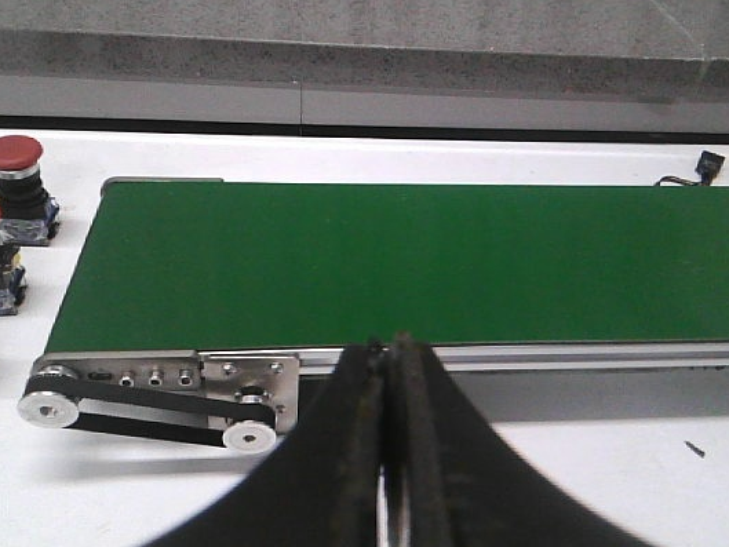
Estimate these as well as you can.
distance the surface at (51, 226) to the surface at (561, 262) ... 37.0 cm.
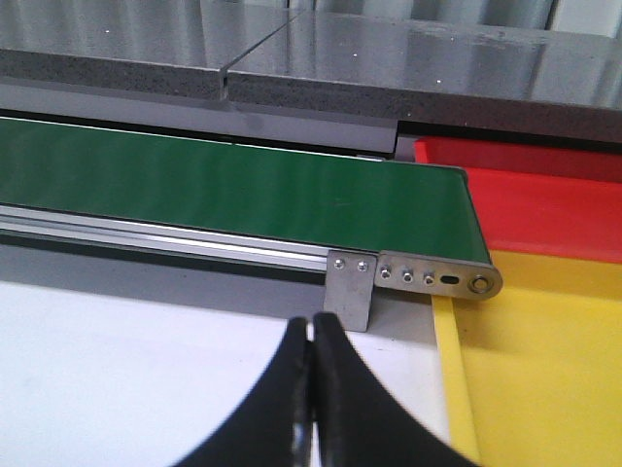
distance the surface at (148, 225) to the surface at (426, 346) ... 21.4 cm.
